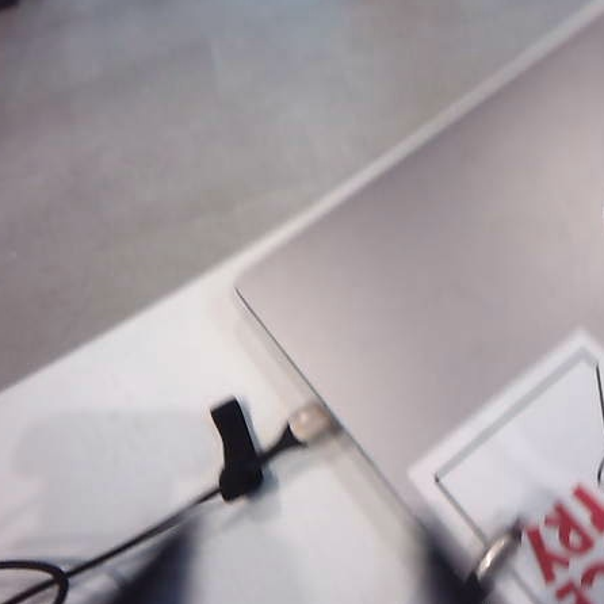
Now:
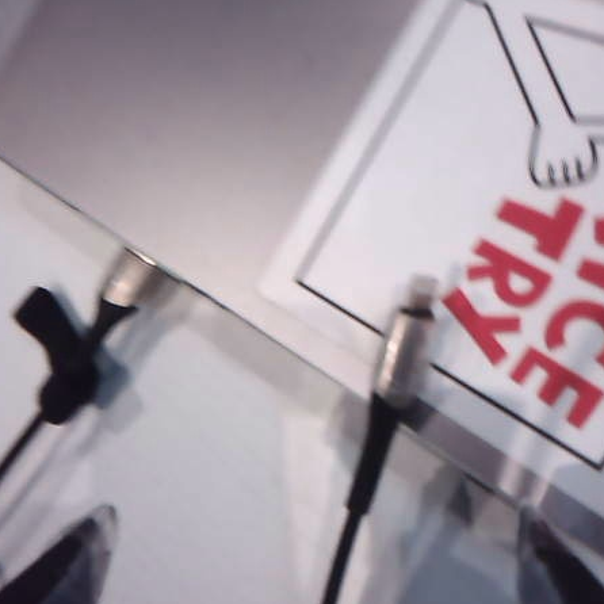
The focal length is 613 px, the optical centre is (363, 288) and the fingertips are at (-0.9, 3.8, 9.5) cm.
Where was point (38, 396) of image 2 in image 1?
[218, 476]
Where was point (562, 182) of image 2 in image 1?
out of view
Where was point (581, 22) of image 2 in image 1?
out of view
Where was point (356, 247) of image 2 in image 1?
[480, 473]
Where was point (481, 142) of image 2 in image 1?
[573, 444]
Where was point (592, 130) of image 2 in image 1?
out of view
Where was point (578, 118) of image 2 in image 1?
out of view
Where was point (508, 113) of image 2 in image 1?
[592, 434]
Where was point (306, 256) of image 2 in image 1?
[445, 465]
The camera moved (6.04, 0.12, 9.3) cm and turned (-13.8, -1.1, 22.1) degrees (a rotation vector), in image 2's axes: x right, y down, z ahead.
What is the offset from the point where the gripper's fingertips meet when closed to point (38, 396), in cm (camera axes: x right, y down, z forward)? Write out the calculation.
Match in image 1: (218, 476)
Lens distortion: small
Corrected for the turn = (218, 476) rotated by (13.8, 1.1, -22.1) degrees = (287, 362)
Disparity in x = 287 - 38 = 249 px
Pixels from centre = 287 - 363 = -76 px
Depth = (focal length · move right - pixels from centre · move ahead) / disparity = (613 · 6.04 - (-76) · 9.3) / 249 = (3702.52 - (-706.8)) / 249 = 4409.32 / 249 = 17.7 cm
Right of the camera = (x - centre x) · depth / focal length = (38 - 363) · 17.7 / 613 = -9.4 cm
Down from the camera = (y - centre y) · depth / focal length = (396 - 288) · 17.7 / 613 = 3.1 cm
Offset = (right, down, depth) - fingertips = (-9.4, 3.1, 17.7) - (-0.9, 3.8, 9.5) = (-8.5, -0.7, 8.2) cm
Would the fingertips close on that exact spot? no
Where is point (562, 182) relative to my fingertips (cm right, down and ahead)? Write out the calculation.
Match in image 1: out of view, so can't triangulate
Estimated depth ≈ 12.5 cm
Right of the camera = (x - centre x) · depth / focal length = (562 - 363) · 12.5 / 613 = 4.1 cm
Down from the camera = (y - centre y) · depth / focal length = (182 - 288) · 12.5 / 613 = -2.2 cm
Offset = (right, down, depth) - fingertips = (4.1, -2.2, 12.5) - (-0.9, 3.8, 9.5) = (5.0, -6.0, 3.0) cm
Would the fingertips close on that exact spot? no
